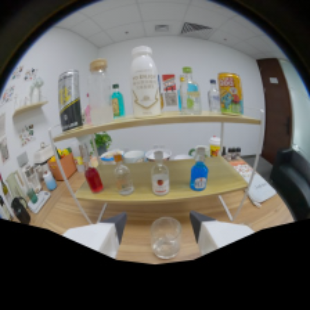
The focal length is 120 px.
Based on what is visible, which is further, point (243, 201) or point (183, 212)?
point (183, 212)

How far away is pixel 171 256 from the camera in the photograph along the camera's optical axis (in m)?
0.215

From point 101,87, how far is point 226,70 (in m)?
2.468

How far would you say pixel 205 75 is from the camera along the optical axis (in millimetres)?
1614

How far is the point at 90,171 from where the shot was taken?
265 millimetres

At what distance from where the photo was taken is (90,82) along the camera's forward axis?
0.178 metres

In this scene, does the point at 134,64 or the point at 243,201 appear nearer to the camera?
the point at 134,64

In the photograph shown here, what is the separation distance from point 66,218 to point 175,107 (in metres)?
1.975

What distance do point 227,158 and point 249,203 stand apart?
1.320ft

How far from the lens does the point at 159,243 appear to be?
0.602 feet

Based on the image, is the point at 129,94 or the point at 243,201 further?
the point at 129,94

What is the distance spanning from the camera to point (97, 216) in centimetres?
38.9

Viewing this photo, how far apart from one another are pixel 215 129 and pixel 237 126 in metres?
0.541

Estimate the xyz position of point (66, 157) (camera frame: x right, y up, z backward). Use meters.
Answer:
(-0.576, -0.008, -0.639)

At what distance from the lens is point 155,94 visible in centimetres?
19.0

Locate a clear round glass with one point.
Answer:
(165, 237)

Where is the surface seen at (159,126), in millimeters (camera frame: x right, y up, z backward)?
(81, 497, -2015)

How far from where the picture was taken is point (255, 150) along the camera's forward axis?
2.117m
